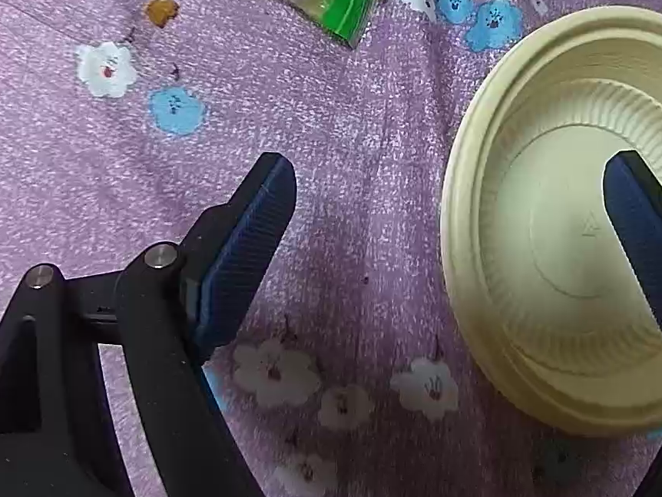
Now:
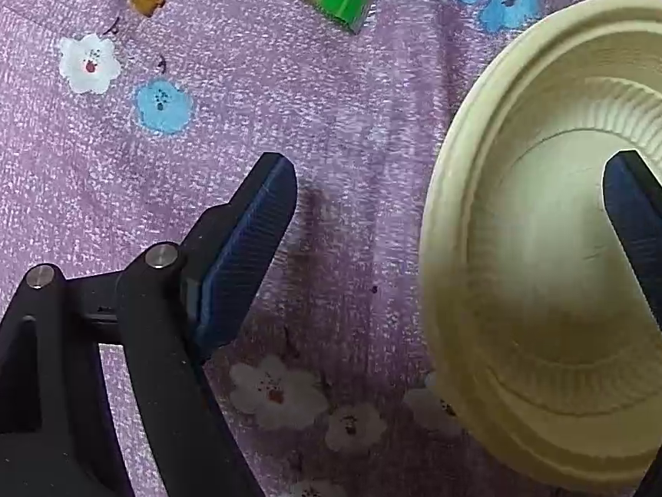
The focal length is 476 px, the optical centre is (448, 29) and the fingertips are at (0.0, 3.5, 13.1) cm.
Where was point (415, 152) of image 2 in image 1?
[404, 157]
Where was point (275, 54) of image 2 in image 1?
[279, 65]
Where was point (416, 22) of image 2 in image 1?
[408, 39]
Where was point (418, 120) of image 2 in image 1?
[407, 127]
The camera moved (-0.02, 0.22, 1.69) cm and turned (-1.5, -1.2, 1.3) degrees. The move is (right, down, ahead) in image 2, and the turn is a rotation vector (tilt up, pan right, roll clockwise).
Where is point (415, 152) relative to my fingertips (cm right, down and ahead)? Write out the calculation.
In image 1: (404, 157)
Lens distortion: small
With the camera's turn undone = (404, 157) rotated by (1.5, 1.2, -1.3) degrees = (417, 144)
Shift in y = 144 − 152 = -8 px, too small to triangulate
Depth by eye ≈ 14.6 cm
Right of the camera ≈ -1.1 cm
Down from the camera ≈ 3.9 cm
From the fingertips = (right, down, depth) − fingertips = (-1.1, 3.9, 14.6) − (0.0, 3.5, 13.1) = (-1.1, 0.4, 1.5) cm
Between the fingers? maybe
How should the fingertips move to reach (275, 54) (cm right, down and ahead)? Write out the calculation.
In image 1: (279, 65)
Lens distortion: small
With the camera's turn undone = (279, 65) rotated by (1.5, 1.2, -1.3) degrees = (291, 56)
Shift in x = 291 − 275 = 16 px
Pixels from centre = 291 − 448 = -157 px
Depth = (focal length × move right − pixels from centre × move ahead) ÷ shift = (476 × (-0.02) − (-157) × 1.69) ÷ 16 = (-9.52 − (-265.33)) ÷ 16 = 255.81 ÷ 16 = 16.0 cm
Right of the camera ≈ -6.1 cm
Down from the camera ≈ 0.9 cm
From the fingertips = (right, down, depth) − fingertips = (-6.1, 0.9, 16.0) − (0.0, 3.5, 13.1) = (-6.1, -2.6, 2.9) cm
Between the fingers? no
